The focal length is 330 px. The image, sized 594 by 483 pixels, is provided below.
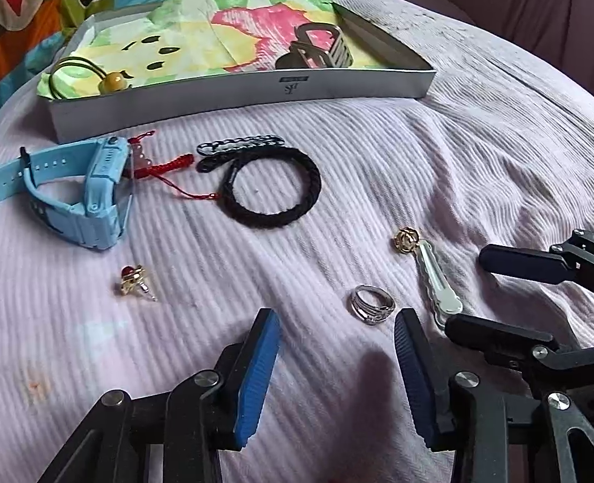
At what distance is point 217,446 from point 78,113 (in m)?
0.207

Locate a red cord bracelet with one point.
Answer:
[163,167]

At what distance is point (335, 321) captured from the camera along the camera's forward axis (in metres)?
0.129

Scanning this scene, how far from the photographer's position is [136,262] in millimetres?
132

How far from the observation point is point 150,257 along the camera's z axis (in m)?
0.135

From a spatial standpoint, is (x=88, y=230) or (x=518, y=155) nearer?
(x=88, y=230)

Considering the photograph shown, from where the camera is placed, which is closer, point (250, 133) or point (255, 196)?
point (255, 196)

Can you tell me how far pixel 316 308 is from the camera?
5.17 inches

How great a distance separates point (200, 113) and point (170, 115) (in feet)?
0.072

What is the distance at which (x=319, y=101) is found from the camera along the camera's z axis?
0.243m

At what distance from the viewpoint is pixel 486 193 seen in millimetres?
193

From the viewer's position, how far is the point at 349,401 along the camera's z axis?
10.6cm

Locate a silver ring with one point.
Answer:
[372, 304]

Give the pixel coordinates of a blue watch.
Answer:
(79,196)

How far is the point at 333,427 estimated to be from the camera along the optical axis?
0.099 meters

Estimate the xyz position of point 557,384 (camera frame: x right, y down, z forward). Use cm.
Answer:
(10.2, 5.9, 8.9)

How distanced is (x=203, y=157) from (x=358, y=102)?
137mm

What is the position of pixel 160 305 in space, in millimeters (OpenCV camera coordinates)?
(-56, 26, 121)

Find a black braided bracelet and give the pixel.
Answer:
(274,190)

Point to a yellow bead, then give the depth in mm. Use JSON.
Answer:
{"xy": [113, 82], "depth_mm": 193}

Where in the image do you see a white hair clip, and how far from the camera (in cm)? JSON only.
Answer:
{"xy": [436, 281], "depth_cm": 15.4}

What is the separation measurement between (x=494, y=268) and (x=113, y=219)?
199 millimetres

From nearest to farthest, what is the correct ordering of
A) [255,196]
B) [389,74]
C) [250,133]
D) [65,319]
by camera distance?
1. [65,319]
2. [255,196]
3. [250,133]
4. [389,74]
